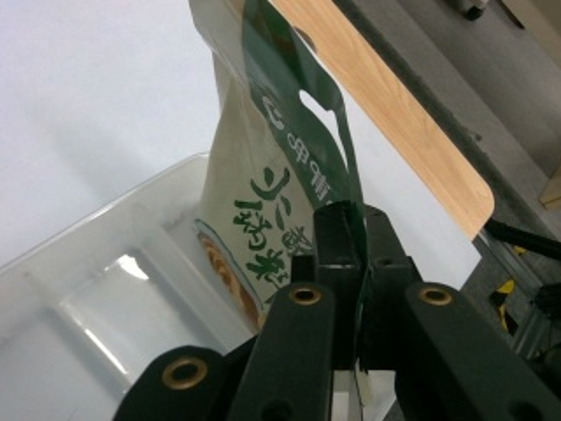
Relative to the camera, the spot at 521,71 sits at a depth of 153.2 centimetres.
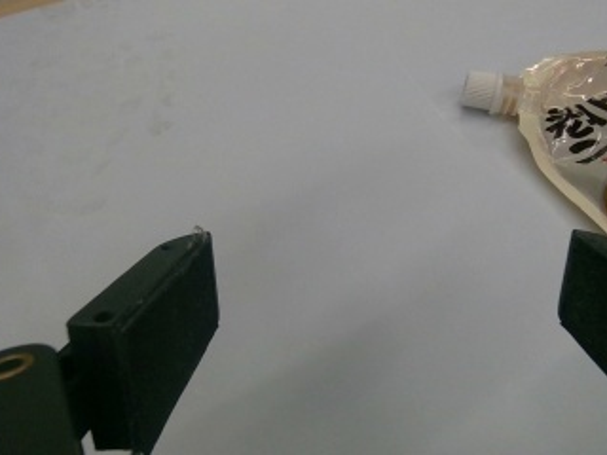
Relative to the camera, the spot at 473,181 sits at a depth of 17.8 centimetres.
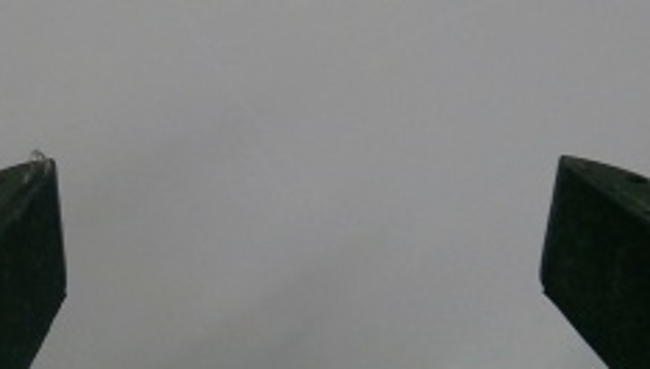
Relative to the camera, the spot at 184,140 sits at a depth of 20.5 centimetres.
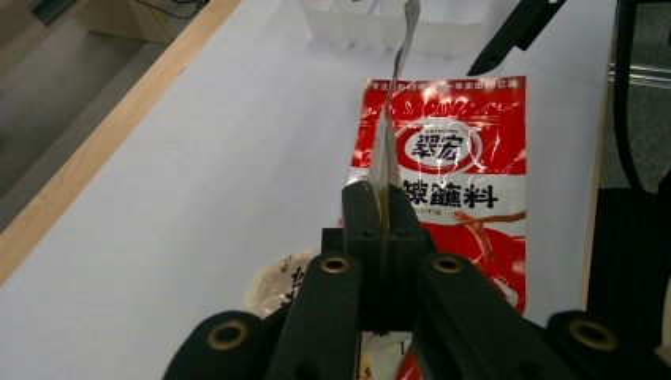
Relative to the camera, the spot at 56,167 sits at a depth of 130.3 centimetres.
